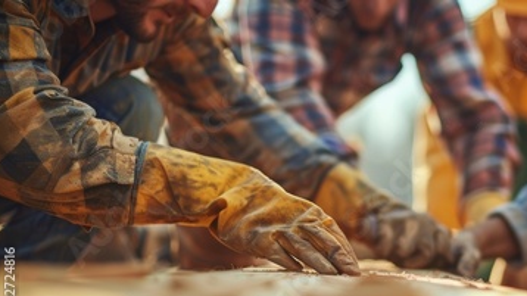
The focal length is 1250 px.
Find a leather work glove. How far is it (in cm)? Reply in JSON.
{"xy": [240, 209], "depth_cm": 150.9}
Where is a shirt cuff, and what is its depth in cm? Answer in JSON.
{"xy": [521, 231], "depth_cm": 196.8}
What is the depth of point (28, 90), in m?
1.456
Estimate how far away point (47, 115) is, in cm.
145.9
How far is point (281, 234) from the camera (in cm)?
150.2
